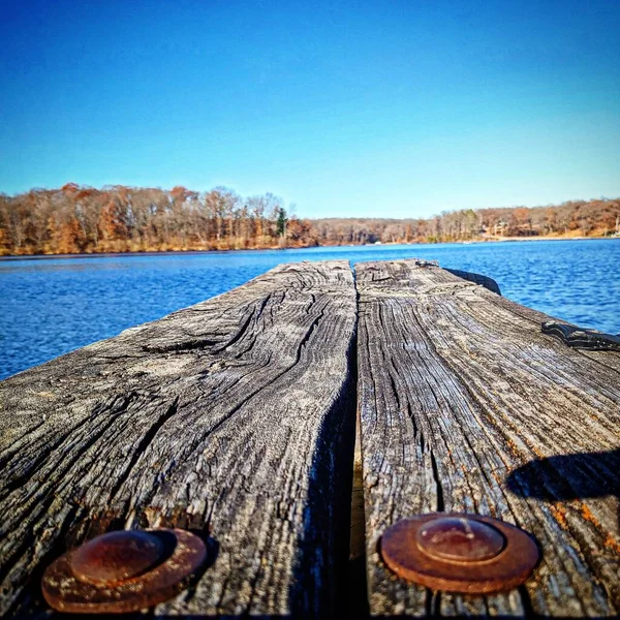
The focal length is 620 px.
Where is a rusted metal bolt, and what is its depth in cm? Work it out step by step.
Location: (122, 570)
Edges: (43, 591), (205, 550)
Apparent span = √((205 − 43)² + (591 − 550)²) = 167 px
Actual span ≈ 4.4 cm
Depth = focal length × actual span / apparent span = 620 × 4.4 / 167 = 16.3 cm
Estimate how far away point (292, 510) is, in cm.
19.3
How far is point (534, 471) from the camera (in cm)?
21.5
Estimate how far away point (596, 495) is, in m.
0.196
